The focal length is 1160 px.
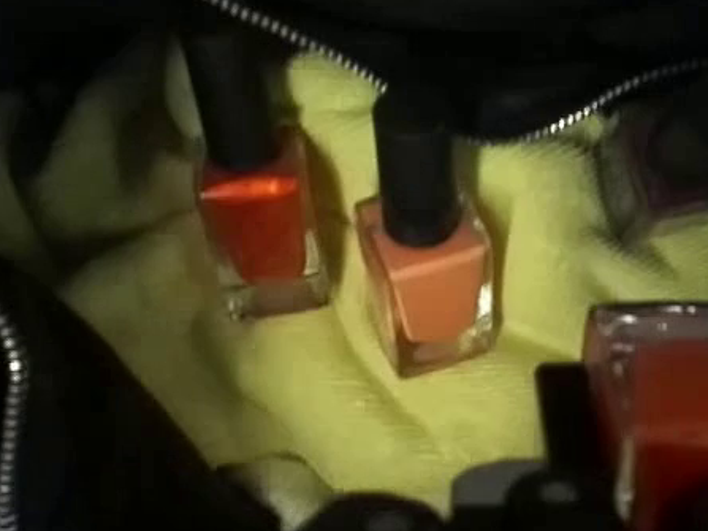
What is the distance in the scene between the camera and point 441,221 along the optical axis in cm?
25.9

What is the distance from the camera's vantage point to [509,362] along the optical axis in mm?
297

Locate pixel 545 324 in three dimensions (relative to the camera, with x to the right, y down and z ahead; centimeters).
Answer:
(4.9, 1.5, 29.3)

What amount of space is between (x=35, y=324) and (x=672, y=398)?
12.9 cm

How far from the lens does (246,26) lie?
25.3 centimetres

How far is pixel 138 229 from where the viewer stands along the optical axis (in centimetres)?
30.6

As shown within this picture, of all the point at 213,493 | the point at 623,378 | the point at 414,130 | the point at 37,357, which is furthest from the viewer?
the point at 213,493

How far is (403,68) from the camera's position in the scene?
0.25 meters

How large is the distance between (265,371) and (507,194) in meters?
0.08

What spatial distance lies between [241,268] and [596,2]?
109 millimetres

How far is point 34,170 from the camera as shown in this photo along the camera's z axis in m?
0.31

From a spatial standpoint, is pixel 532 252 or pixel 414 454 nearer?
pixel 532 252

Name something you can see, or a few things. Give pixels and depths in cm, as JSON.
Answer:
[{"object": "dark bottle", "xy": [669, 164], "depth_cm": 25.0}, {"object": "red nail polish bottle", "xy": [707, 409], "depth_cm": 13.0}, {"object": "orange-red bottle", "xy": [262, 227], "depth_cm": 28.2}, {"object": "peach-orange bottle", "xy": [430, 294], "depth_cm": 27.0}]

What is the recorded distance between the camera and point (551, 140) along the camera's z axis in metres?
0.28

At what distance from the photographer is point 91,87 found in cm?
30.7

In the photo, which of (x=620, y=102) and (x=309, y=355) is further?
(x=309, y=355)

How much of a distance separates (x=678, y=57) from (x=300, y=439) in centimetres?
14.1

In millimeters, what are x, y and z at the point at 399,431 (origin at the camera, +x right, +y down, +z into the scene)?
(13, 44, 306)
